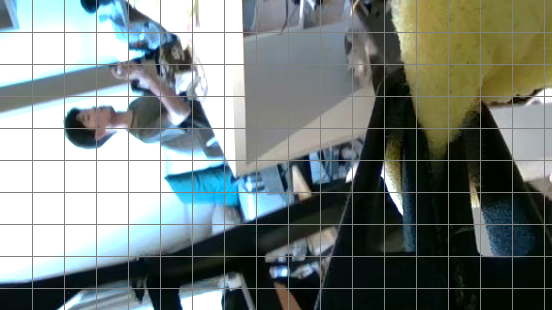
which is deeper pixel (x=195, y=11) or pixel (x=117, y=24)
Pixel (x=117, y=24), it's more distant.
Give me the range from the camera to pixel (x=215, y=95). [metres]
1.76 metres from the camera.
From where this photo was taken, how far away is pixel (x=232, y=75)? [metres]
Pixel (x=232, y=75) sits about 1.54 metres away.
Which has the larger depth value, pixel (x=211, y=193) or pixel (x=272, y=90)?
That's pixel (x=211, y=193).
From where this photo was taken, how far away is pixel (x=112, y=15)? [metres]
4.81 metres from the camera.
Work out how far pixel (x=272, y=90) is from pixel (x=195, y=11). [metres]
Looks like 0.46 metres.
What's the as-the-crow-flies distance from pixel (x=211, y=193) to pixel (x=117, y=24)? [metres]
Straight line: 1.70 metres.
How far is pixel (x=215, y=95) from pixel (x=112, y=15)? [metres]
3.40 metres or so.
